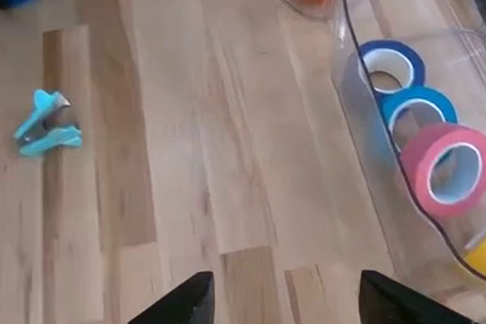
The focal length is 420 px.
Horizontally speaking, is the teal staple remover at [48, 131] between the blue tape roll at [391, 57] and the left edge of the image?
yes
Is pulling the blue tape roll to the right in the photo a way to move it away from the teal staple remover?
yes
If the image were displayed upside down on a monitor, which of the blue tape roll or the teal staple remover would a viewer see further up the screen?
the teal staple remover
